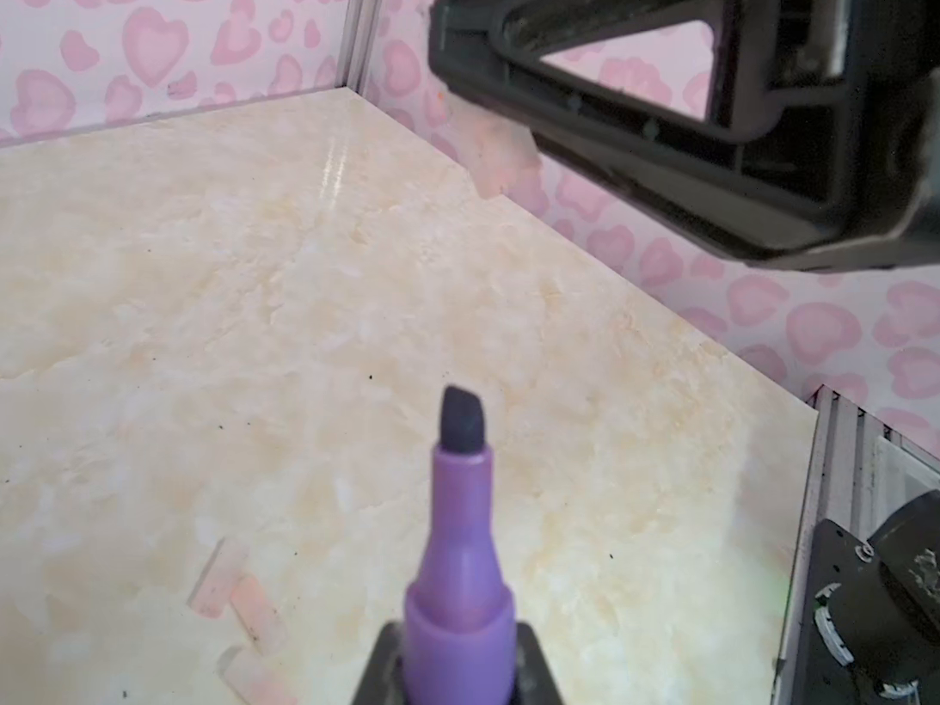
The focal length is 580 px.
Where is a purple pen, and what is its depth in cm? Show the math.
Position in the image: (471, 654)
Edges: (404, 614), (514, 614)
Span in the image = 514 - 404 = 110 px
Real span ≈ 1.3 cm
Distance from the camera = focal length × real span / span in the image = 580 × 1.3 / 110 = 6.9 cm
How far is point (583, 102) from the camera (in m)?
0.109
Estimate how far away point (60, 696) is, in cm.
25.9
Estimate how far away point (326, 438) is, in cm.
39.9
